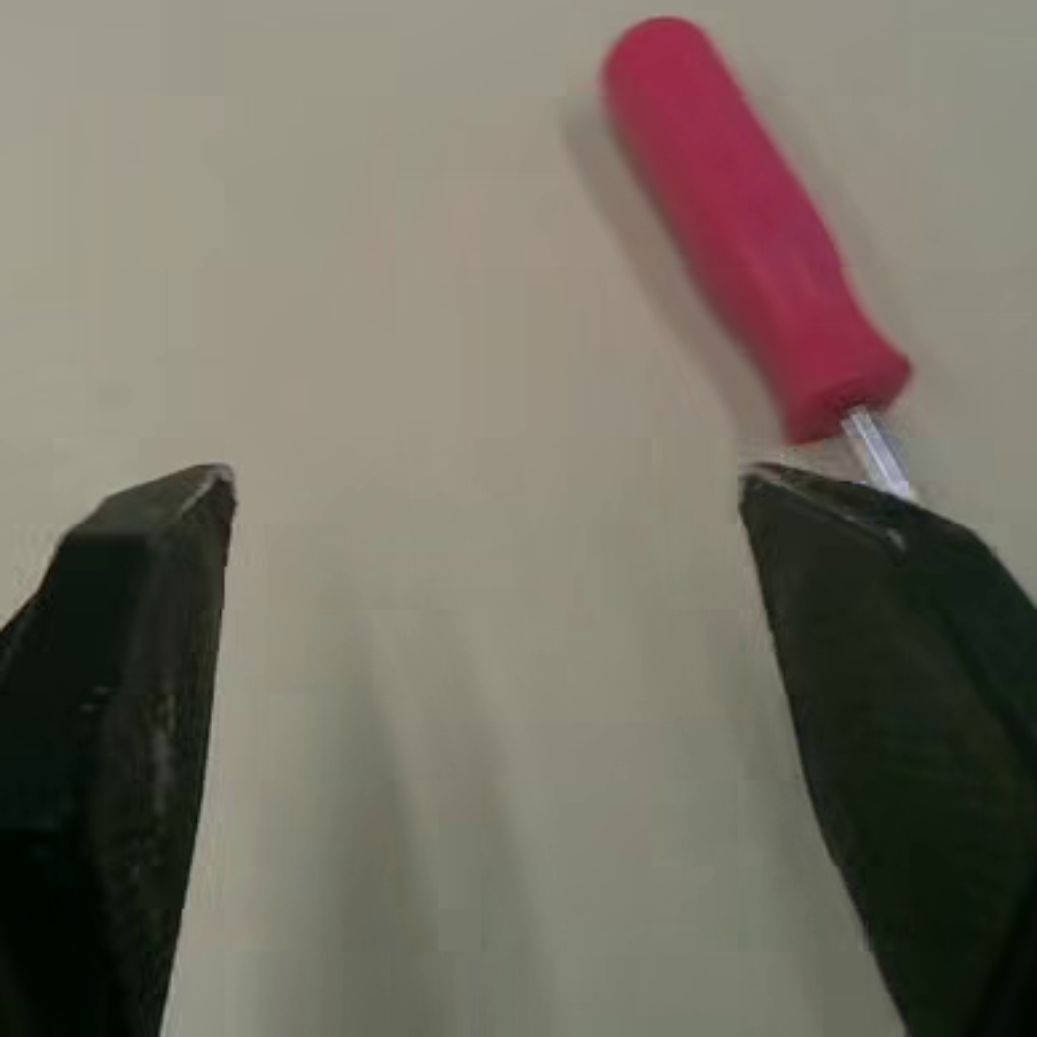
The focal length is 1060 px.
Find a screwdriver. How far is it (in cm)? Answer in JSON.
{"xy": [744, 249], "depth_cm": 17.0}
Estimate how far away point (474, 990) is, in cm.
12.5
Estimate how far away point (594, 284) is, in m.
0.180
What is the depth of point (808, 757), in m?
0.086
